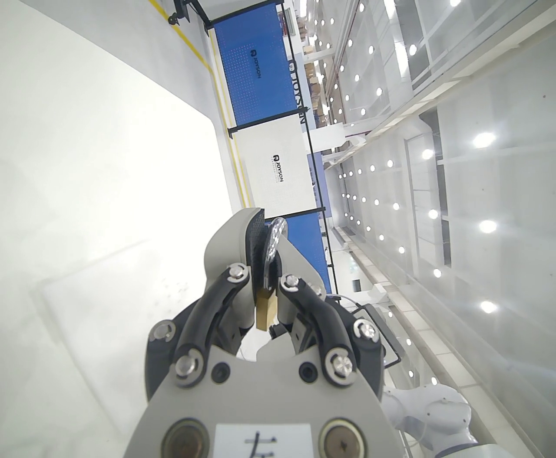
As for the spot at (81, 131) and the spot at (397, 263), the farther away is the spot at (397, 263).
As for the spot at (441, 325) and the spot at (481, 315), the farther away is the spot at (441, 325).
As for the spot at (324, 44) and the spot at (436, 19), the farther away is the spot at (324, 44).
The range from the camera to the spot at (450, 153) is 6.28 metres.
